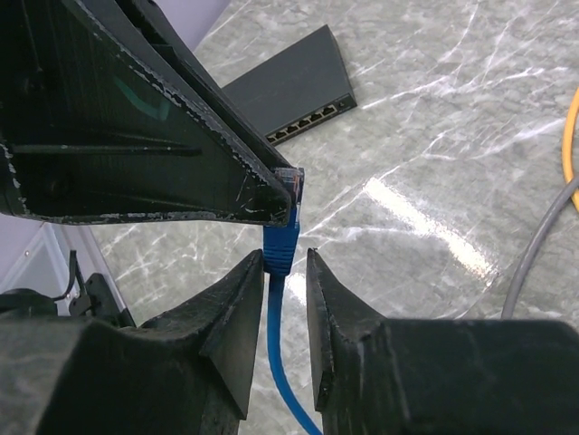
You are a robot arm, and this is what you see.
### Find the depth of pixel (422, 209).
about 0.305 m

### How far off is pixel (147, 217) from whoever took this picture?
about 0.113 m

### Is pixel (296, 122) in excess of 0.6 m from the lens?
nope

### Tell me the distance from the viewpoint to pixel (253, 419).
about 0.327 m

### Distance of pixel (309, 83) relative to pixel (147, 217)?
about 0.303 m

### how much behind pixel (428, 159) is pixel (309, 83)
about 0.060 m

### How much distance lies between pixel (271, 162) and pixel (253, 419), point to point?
about 0.291 m

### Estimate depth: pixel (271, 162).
about 0.123 m

